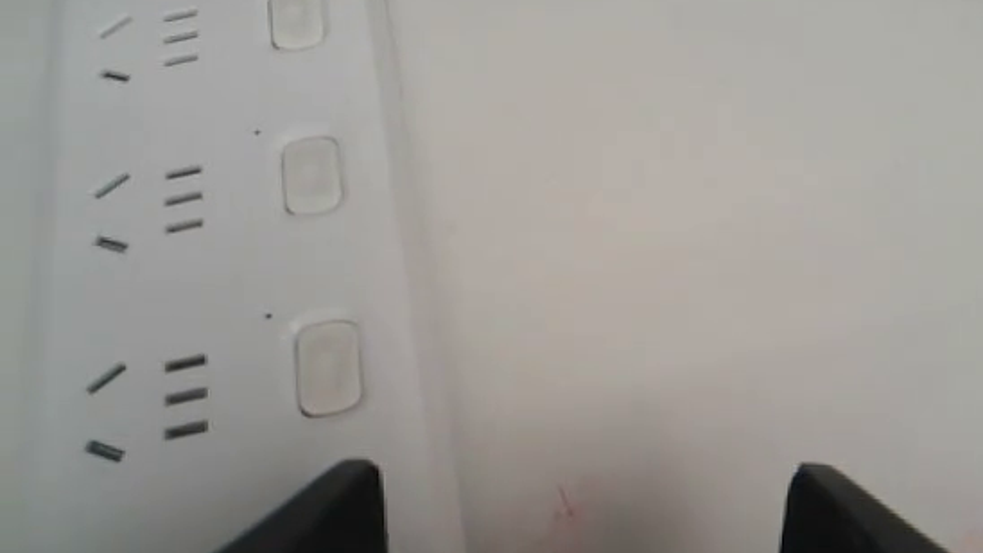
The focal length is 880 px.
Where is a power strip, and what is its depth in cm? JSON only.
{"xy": [234, 316], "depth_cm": 16.3}
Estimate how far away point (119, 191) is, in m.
0.176
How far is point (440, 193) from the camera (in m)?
0.204
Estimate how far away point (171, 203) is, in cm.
17.4
